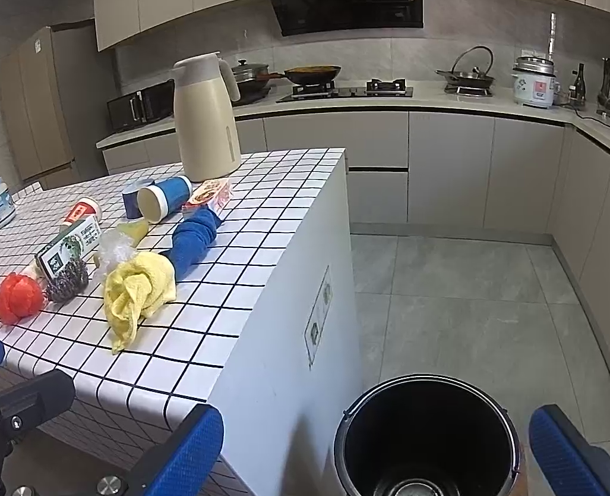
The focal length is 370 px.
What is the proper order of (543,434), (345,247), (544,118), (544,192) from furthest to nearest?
(544,192)
(544,118)
(345,247)
(543,434)

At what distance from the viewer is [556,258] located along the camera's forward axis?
1.699m

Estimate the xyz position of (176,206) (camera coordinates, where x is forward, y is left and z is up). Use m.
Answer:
(0.606, 0.225, 0.076)

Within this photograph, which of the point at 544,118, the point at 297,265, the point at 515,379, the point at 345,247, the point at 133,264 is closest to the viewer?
the point at 133,264

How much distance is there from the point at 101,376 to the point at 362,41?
2.272 m

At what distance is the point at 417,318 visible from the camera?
148.9cm

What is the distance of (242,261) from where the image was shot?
1.445 ft

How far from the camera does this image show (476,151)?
5.468 ft

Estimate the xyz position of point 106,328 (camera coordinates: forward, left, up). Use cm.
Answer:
(37.3, 23.6, -8.2)

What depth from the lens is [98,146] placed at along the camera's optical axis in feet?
7.388

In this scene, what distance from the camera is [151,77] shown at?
8.086 feet

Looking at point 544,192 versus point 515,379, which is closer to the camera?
point 515,379

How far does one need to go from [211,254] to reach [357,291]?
1.309m

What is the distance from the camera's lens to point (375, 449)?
0.515 meters

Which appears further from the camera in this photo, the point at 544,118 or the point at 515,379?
the point at 544,118

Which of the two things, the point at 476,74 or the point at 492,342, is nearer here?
the point at 492,342

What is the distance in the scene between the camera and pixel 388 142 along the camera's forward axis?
5.867ft

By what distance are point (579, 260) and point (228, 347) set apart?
1.717 m

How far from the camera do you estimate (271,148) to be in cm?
198.3

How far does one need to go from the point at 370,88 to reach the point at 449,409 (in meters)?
1.792

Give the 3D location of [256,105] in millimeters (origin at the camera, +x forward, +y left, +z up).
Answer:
(1959, 297, 808)

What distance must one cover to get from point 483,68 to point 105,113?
2644mm

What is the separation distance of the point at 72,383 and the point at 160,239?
432 millimetres
